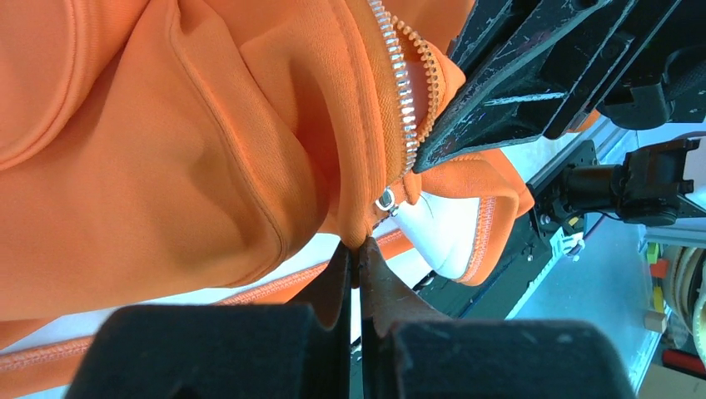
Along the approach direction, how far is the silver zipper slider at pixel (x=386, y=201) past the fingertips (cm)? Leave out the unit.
0.5
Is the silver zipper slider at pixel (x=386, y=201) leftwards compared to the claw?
Nope
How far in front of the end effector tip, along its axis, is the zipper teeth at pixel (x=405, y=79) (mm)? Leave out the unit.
18
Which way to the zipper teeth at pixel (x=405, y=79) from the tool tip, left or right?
right
